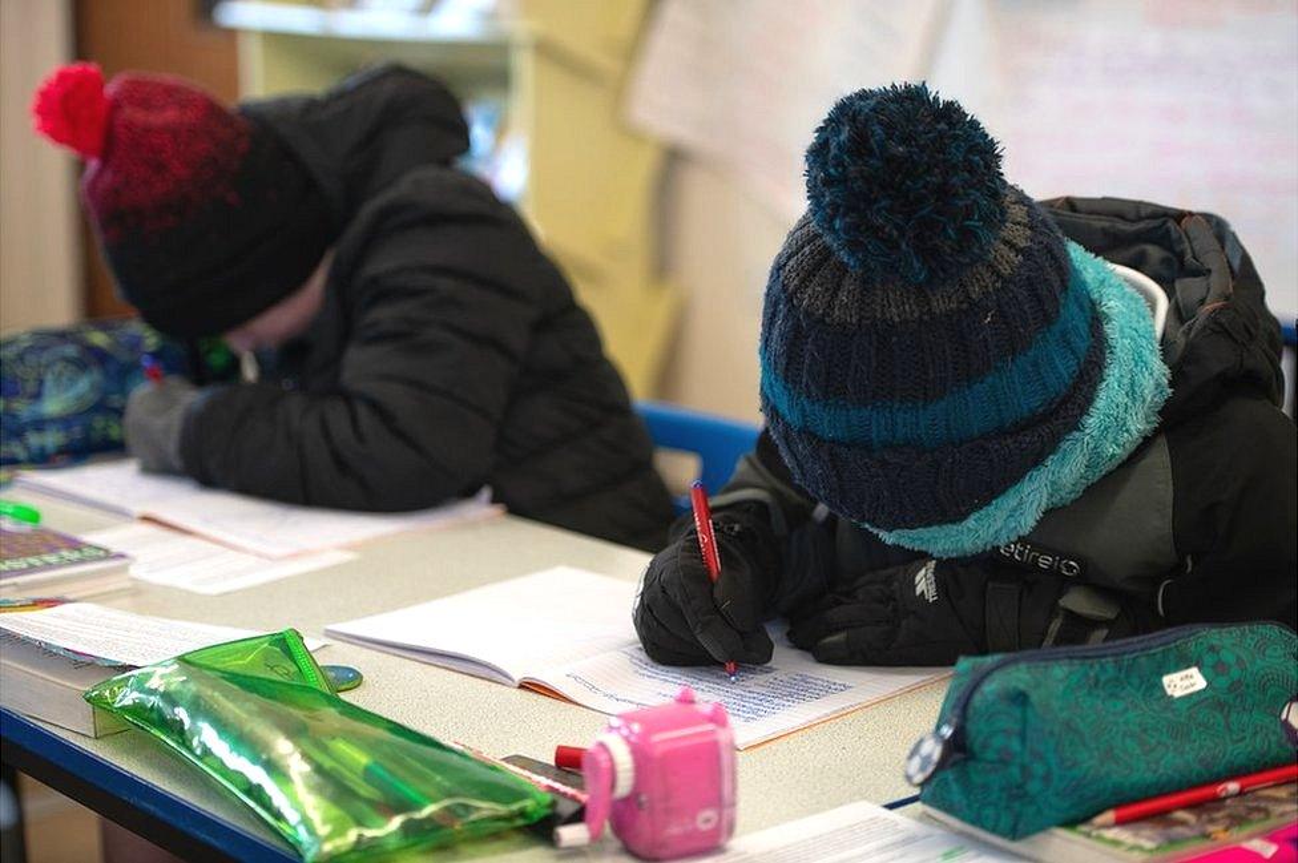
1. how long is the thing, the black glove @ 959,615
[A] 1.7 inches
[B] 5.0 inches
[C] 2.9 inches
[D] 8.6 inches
D
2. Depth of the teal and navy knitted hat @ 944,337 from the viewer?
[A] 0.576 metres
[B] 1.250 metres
B
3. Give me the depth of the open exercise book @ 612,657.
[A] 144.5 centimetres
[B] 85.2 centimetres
A
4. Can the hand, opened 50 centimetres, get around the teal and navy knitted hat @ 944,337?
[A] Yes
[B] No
A
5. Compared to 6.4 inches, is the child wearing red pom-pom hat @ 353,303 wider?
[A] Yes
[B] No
A
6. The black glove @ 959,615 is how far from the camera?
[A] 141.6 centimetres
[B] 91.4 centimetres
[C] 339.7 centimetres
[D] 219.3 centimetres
A
